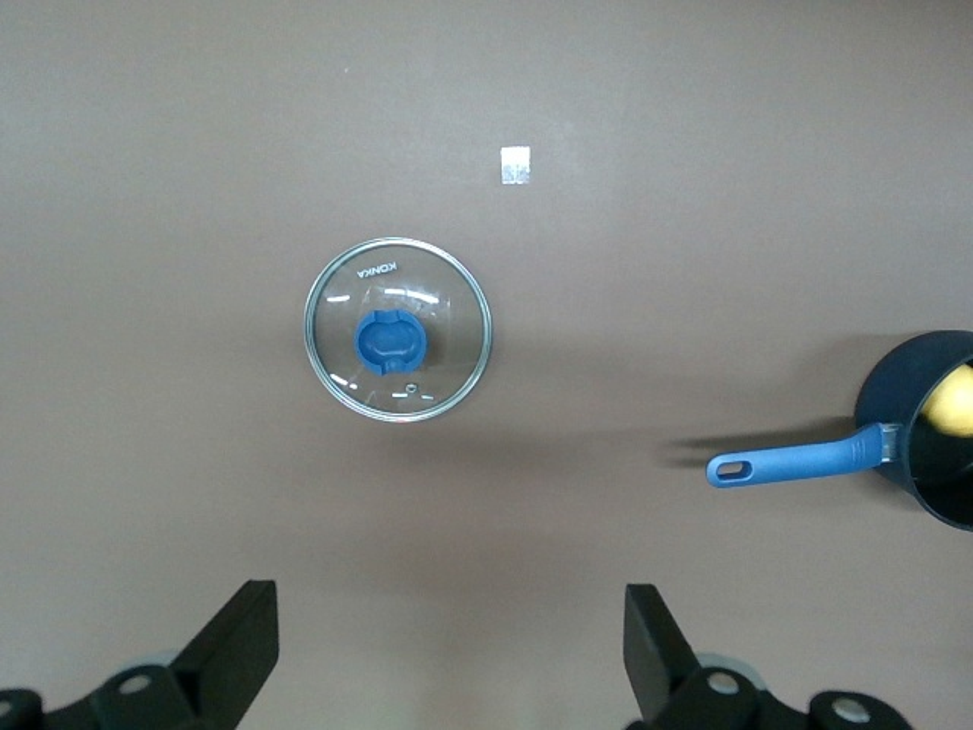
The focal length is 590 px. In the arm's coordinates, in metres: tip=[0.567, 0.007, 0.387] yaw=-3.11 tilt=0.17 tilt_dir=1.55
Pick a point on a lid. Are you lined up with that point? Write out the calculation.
Lid: at (397, 315)
Going straight down, the gripper lands at: (482, 329)
Offset right in the image ≈ -0.070 m
Offset up in the image ≈ 0.022 m
Image right, in the arm's axes = (cos(yaw), sin(yaw)) = (cos(-3.11), sin(-3.11)) = (-1.000, -0.032)
Image up, in the arm's axes = (-sin(yaw), cos(yaw)) = (0.032, -1.000)
Move = offset right * image right + offset up * image up = -0.070 * (-1.000, -0.032) + 0.022 * (0.032, -1.000) = (0.071, -0.020) m
Goal = tip + move = (0.567, 0.007) + (0.071, -0.020) = (0.638, -0.013) m
Distance to move = sqrt(0.071^2 + (-0.020)^2) = 0.074 m
Lined up (within 0.02 m)? 0.074 >= 0.02, so no
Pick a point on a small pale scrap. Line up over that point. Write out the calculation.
Small pale scrap: at (514, 158)
Going straight down, the gripper lands at: (482, 329)
Offset right in the image ≈ 0.031 m
Offset up in the image ≈ 0.148 m
Image right, in the arm's axes = (cos(yaw), sin(yaw)) = (cos(-3.11), sin(-3.11)) = (-1.000, -0.032)
Image up, in the arm's axes = (-sin(yaw), cos(yaw)) = (0.032, -1.000)
Move = offset right * image right + offset up * image up = 0.031 * (-1.000, -0.032) + 0.148 * (0.032, -1.000) = (-0.026, -0.149) m
Goal = tip + move = (0.567, 0.007) + (-0.026, -0.149) = (0.541, -0.142) m
Distance to move = sqrt((-0.026)^2 + (-0.149)^2) = 0.151 m
Lined up already (within 0.02 m)? 0.151 >= 0.02, so no
